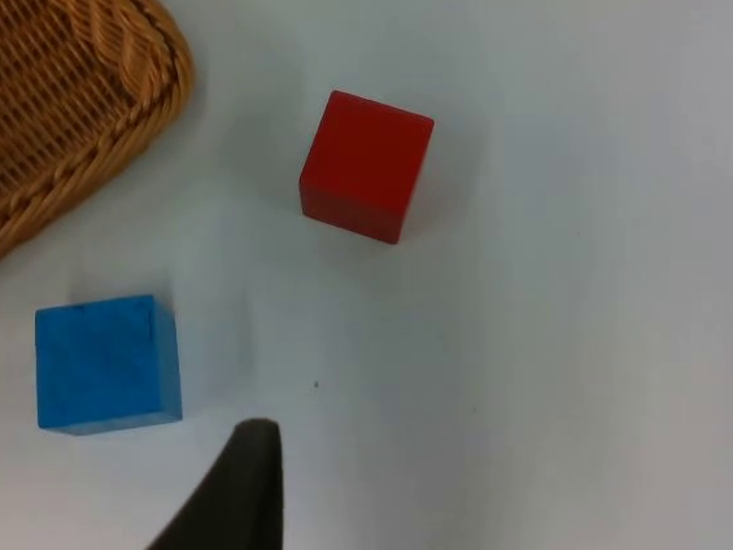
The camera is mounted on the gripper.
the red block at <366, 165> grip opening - 0.05 meters
